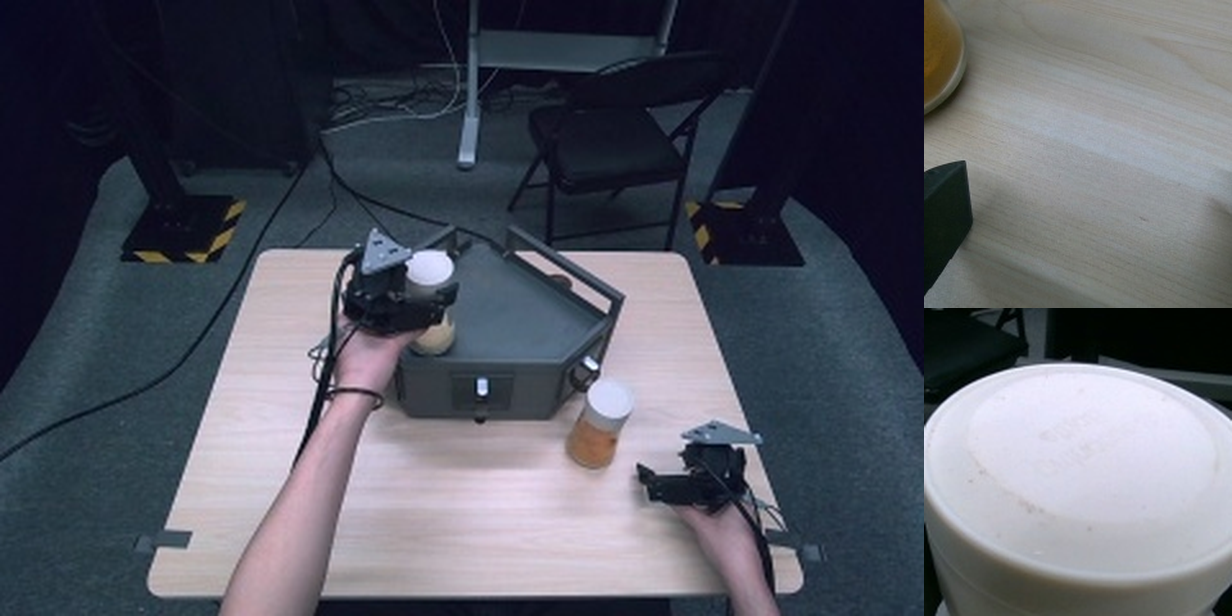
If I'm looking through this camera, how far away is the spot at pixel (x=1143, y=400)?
About 81 mm
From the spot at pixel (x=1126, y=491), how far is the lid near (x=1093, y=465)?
About 7 mm
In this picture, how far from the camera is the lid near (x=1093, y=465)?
About 66 mm
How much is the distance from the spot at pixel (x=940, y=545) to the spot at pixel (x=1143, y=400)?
About 46 mm
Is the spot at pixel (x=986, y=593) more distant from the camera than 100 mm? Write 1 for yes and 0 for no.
0
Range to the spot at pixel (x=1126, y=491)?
About 63 mm
